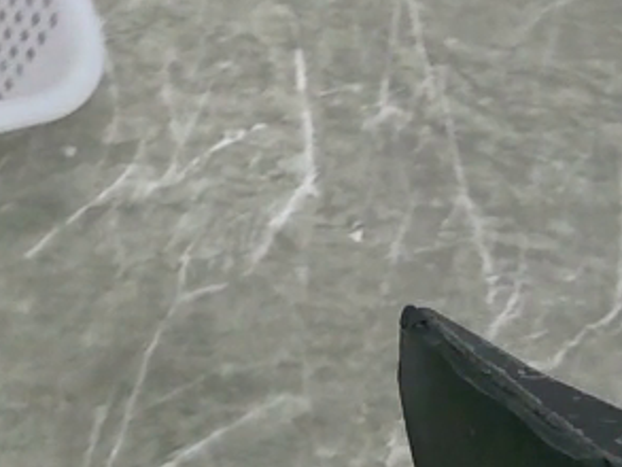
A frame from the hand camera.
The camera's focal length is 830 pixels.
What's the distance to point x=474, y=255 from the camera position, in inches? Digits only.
21.4

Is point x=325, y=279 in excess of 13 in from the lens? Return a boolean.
True

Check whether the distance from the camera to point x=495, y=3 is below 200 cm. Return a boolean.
True

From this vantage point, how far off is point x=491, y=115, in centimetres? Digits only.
59.5

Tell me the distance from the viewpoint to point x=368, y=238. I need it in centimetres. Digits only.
51.1

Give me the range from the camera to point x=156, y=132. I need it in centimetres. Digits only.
47.1

